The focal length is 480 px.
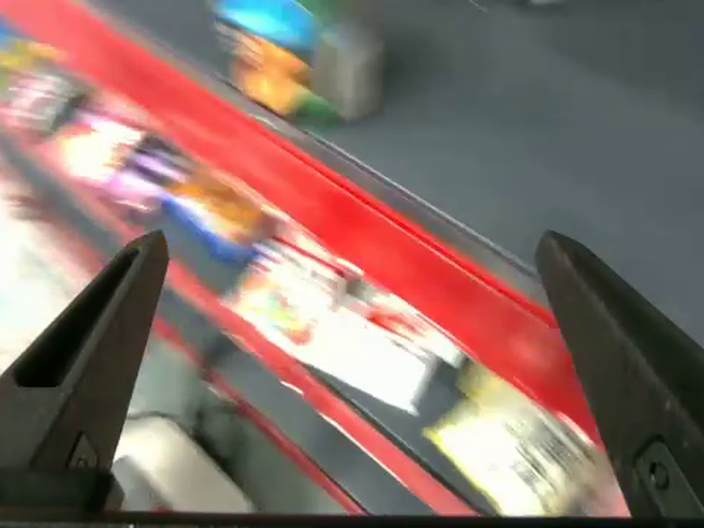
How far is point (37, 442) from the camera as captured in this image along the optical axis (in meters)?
0.066

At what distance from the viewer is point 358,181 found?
0.756 ft

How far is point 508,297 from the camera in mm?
202

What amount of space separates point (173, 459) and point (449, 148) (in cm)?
77.5

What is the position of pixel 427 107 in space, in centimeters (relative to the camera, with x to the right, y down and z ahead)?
(3.9, -8.1, 25.3)

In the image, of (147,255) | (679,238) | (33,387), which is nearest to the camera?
(33,387)

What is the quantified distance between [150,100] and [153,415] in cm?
69.6

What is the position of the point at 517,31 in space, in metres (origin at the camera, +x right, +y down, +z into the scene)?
(0.094, -0.133, 0.282)

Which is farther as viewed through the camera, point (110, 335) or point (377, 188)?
point (377, 188)

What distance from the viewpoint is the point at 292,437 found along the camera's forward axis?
3.207 ft

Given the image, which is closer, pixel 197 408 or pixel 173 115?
pixel 173 115

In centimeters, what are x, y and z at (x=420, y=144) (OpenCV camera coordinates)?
(3.3, -5.9, 24.1)

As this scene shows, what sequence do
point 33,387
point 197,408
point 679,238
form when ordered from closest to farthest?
1. point 33,387
2. point 679,238
3. point 197,408

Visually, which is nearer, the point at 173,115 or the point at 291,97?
the point at 291,97

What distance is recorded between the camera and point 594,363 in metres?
0.102

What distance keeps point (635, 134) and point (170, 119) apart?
25.6 cm

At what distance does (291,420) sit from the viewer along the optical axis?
97.5 cm

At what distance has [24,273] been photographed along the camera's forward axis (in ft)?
3.609

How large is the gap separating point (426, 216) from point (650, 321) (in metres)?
0.131

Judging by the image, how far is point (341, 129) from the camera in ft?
0.797

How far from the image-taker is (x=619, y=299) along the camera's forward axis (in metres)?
0.100

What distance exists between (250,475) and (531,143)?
0.915 metres

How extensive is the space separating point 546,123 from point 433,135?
0.058m
